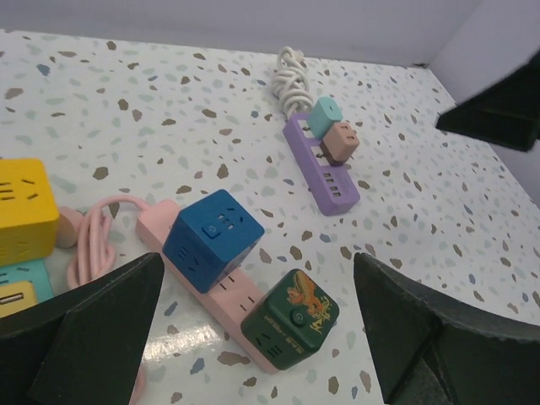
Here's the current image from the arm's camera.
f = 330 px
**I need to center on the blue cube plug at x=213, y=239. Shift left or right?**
left

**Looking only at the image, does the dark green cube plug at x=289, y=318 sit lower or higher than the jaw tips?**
lower

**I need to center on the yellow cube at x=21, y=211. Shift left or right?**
left

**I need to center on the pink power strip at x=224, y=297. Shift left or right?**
left

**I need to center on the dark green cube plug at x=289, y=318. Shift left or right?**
right

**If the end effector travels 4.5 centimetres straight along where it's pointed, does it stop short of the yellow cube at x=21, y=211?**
yes

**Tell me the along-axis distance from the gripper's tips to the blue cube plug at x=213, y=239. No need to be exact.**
8 centimetres

